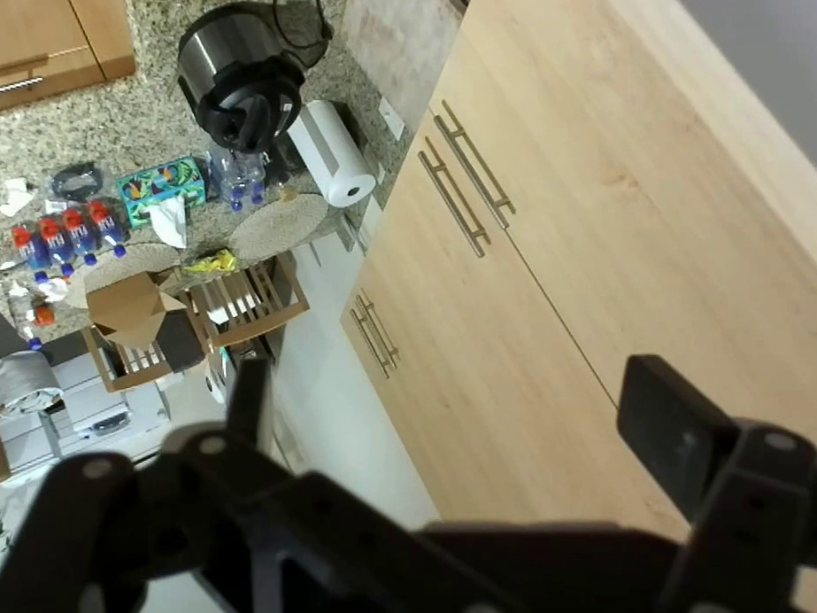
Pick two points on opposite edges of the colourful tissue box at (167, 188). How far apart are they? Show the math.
True size ≈ 22.7 cm
Endpoints: (125, 204), (203, 175)
Apparent size = √((203 − 125)² + (204 − 175)²) = 83 px
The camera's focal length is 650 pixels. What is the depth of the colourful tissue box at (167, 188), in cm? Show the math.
Depth = focal length × true size ÷ apparent size = 650 × 22.7 ÷ 83 = 177.8 cm
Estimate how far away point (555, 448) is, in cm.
101.5
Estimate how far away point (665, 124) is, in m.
0.616
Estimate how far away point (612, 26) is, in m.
0.627
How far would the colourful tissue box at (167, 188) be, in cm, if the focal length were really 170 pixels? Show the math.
Depth = focal length × true size ÷ apparent size = 170 × 22.7 ÷ 83 = 46.5 cm
